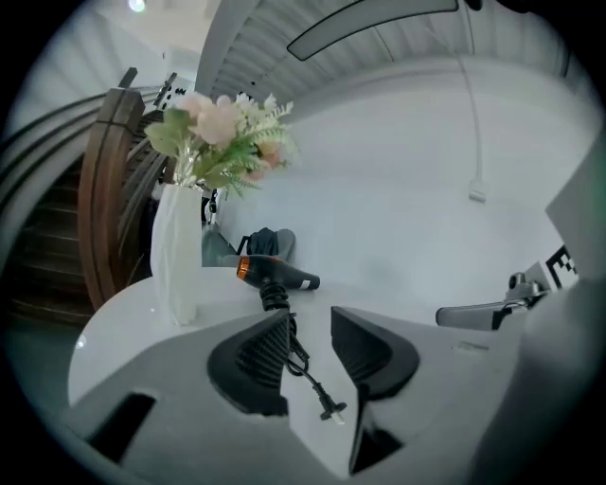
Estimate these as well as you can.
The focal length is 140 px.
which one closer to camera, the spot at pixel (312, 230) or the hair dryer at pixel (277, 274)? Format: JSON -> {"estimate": "hair dryer at pixel (277, 274)"}
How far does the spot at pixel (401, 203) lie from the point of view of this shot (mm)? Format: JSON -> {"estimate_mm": 667}
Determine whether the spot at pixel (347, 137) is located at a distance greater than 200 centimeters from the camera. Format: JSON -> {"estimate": false}
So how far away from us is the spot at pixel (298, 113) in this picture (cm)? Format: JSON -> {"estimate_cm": 140.5}
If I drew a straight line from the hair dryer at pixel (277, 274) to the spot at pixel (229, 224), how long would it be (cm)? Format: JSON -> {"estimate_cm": 258.0}
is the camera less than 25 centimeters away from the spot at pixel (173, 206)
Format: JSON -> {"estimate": true}
